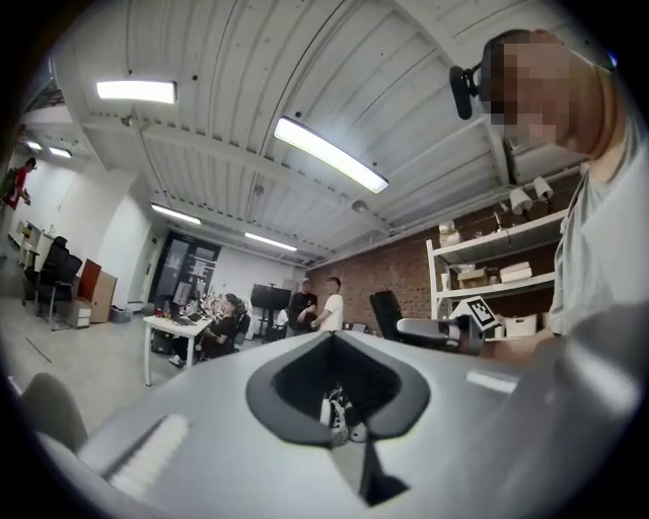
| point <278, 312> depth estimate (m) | 4.6 |
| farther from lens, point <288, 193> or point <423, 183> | point <288, 193> |
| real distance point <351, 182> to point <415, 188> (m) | 0.9 |
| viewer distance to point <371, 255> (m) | 3.1 |
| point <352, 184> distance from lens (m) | 2.0 |
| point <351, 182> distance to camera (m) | 2.0 |
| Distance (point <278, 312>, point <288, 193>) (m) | 3.8 |
